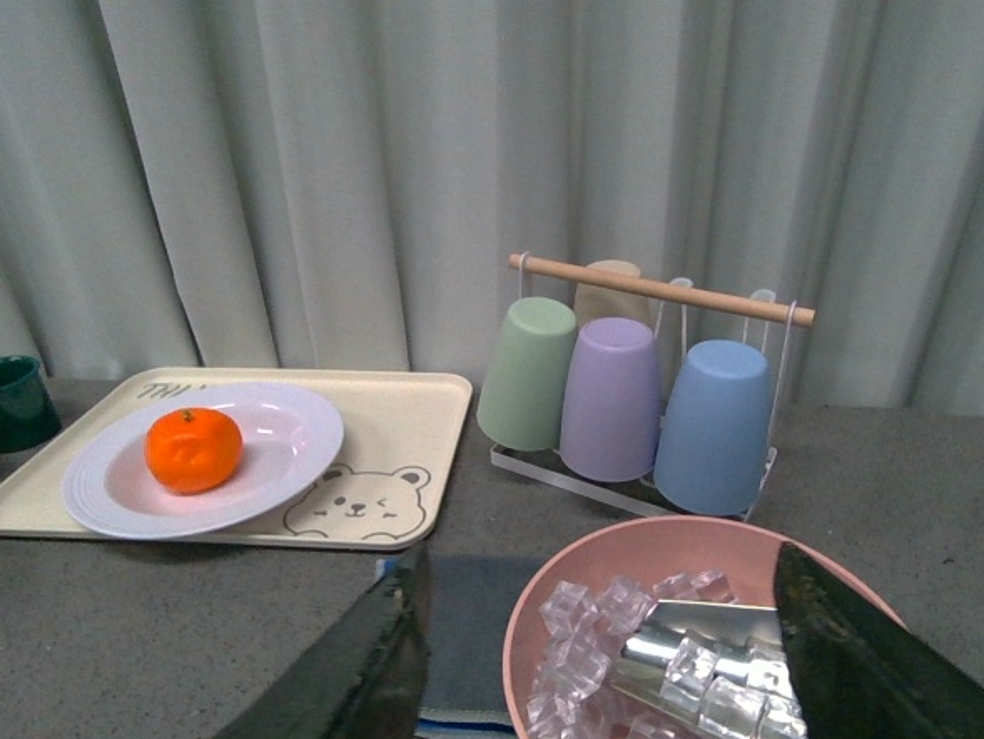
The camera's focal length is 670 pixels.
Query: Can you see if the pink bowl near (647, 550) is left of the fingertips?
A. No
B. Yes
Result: A
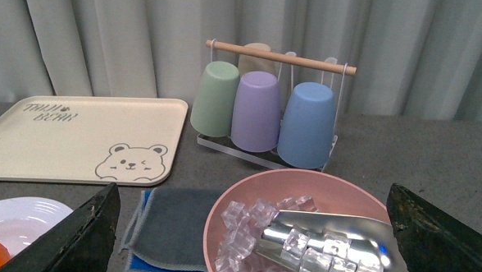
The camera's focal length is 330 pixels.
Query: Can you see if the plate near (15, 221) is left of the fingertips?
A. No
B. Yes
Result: B
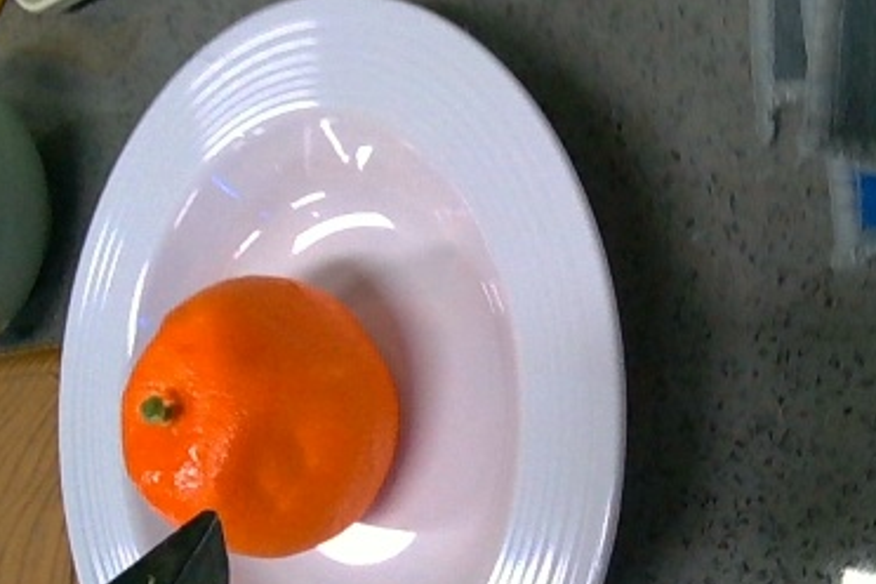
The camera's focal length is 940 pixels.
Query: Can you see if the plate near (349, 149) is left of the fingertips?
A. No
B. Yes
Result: B
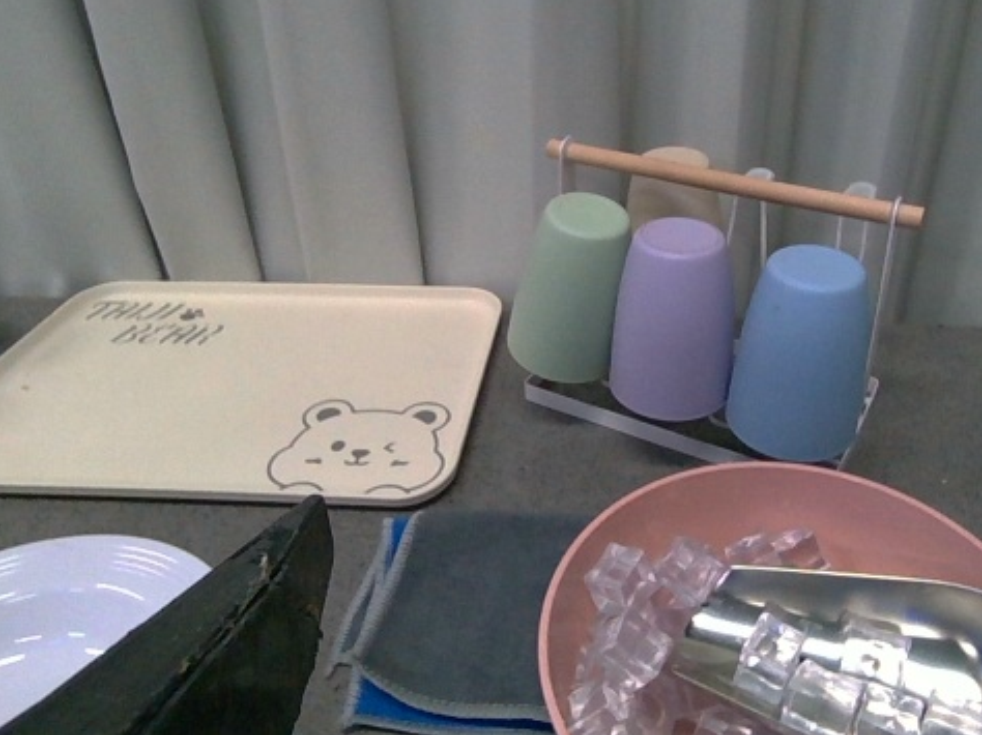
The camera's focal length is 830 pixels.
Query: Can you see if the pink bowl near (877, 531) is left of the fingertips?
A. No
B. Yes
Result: A
